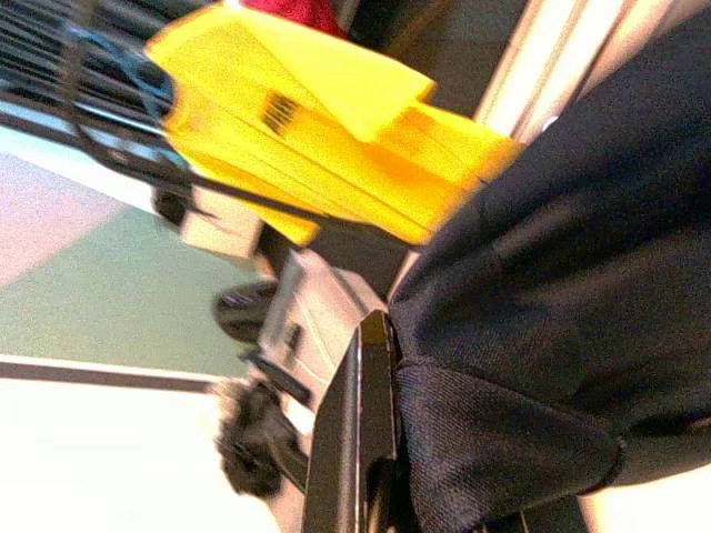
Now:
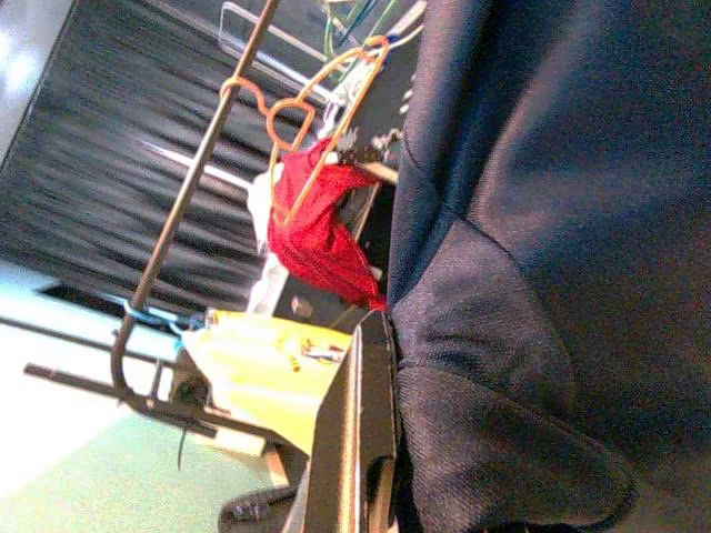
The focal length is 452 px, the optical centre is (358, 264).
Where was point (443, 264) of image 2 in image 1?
moved
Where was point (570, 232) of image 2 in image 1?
moved
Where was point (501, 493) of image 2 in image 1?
on the gripper
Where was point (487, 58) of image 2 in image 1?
moved
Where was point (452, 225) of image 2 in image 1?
moved
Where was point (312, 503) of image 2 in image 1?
on the gripper
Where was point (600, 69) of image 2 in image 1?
moved
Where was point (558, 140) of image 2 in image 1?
moved
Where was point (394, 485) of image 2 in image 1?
on the gripper
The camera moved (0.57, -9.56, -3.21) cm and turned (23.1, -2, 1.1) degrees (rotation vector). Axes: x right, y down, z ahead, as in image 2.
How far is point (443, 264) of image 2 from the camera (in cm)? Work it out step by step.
In image 1: it moved, so can't triangulate
Estimated depth ≈ 9.4 cm
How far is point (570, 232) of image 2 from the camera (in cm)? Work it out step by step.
In image 1: it moved, so can't triangulate
Estimated depth ≈ 8.4 cm
